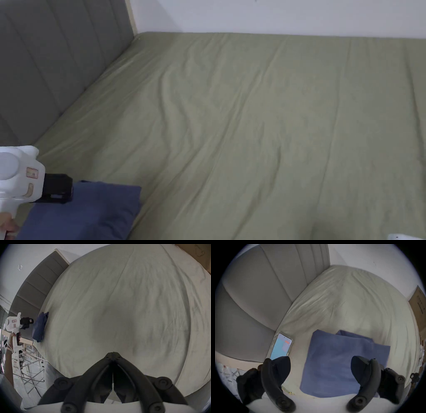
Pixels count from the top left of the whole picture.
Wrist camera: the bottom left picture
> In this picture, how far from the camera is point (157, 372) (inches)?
4 inches, roughly.
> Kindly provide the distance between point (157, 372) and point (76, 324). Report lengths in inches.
Straight line: 10 inches.
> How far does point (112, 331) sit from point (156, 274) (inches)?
Looks like 9 inches.
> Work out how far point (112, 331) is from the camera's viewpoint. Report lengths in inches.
Estimated at 7 inches.
